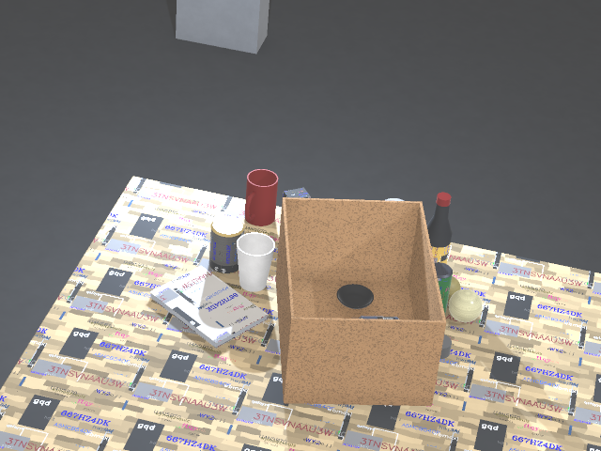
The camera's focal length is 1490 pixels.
Less than 20 ft from the camera: is that where the bowl at (355, 296) is?
=> yes
Guess how far the cup at (254, 260) is from the lens. Report lengths in feet. Number only.
=> 10.4
Would you say the point at (205, 301) sits under 18 ft away from the camera?
=> yes
What's the z-distance of the book at (208, 306) from the camera (feet)? Number only.
=> 10.4
